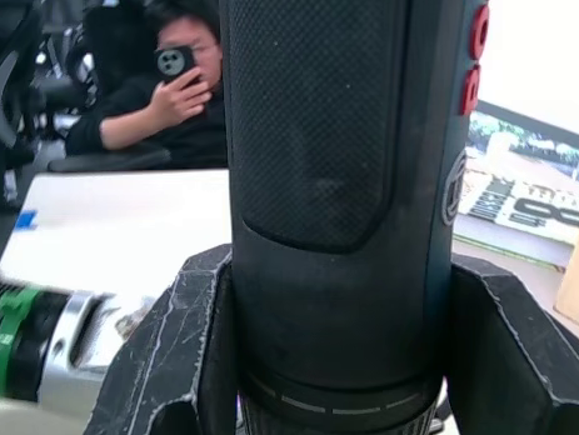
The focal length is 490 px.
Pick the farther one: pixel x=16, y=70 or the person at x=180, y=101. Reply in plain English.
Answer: Of pixel x=16, y=70 and the person at x=180, y=101, the one with the larger depth is pixel x=16, y=70.
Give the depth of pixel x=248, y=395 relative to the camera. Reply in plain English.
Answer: From where the picture was taken, pixel x=248, y=395 is about 8.3 centimeters away.
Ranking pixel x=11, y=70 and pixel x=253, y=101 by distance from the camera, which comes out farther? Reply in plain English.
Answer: Ranking pixel x=11, y=70 and pixel x=253, y=101 by depth, the farther comes out as pixel x=11, y=70.
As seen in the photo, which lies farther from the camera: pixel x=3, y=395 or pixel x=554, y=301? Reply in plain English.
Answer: Of pixel x=3, y=395 and pixel x=554, y=301, the camera is farther from pixel x=554, y=301.
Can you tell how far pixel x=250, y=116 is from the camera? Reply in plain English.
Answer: Along the camera's viewing axis, pixel x=250, y=116 is 6.5 centimeters out.
